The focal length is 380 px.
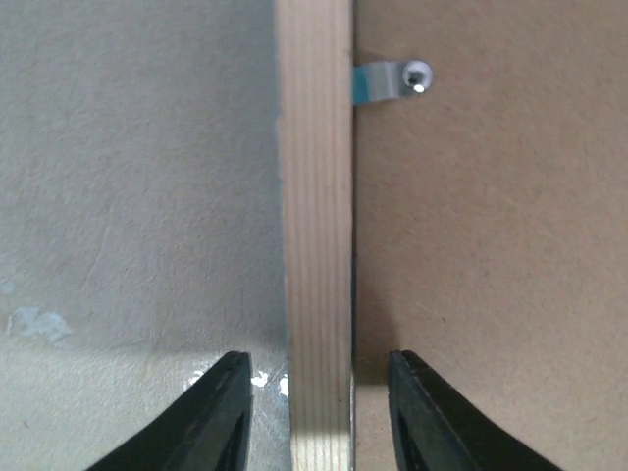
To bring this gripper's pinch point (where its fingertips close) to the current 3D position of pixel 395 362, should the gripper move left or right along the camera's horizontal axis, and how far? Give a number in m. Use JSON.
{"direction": "right", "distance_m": 0.018}

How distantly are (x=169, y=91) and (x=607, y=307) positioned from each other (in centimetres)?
13.2

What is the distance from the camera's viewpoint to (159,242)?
0.329ft

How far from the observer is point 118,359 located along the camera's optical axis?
10.6 centimetres

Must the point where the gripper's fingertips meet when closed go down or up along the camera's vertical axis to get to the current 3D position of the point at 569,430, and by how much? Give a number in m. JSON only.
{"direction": "down", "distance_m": 0.025}

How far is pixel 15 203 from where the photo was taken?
0.097m

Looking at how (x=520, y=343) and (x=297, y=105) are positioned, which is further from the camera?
(x=520, y=343)

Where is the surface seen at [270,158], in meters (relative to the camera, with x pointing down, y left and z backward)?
(-0.020, 0.011, -0.097)

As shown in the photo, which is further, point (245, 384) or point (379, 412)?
point (379, 412)

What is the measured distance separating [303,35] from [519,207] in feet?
0.231

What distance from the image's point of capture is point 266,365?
10.8cm

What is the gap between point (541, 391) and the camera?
4.44 inches

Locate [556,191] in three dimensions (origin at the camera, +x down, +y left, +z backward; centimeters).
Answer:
(-1.2, -6.4, -10.1)

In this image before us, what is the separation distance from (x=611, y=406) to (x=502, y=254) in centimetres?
6.1

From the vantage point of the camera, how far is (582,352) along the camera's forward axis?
0.111 meters

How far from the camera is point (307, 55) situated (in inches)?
2.93

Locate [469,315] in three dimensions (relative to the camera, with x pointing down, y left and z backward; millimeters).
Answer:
(22, -43, -107)

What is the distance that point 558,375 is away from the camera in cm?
11.2

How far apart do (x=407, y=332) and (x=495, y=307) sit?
2.5 cm

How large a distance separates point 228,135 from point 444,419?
0.077m

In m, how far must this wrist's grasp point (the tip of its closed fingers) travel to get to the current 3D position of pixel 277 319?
0.019

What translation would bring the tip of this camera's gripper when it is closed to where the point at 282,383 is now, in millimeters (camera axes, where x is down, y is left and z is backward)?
(8, 11, -14)

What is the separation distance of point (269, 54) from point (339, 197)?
0.041 m

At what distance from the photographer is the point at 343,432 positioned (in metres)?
0.096
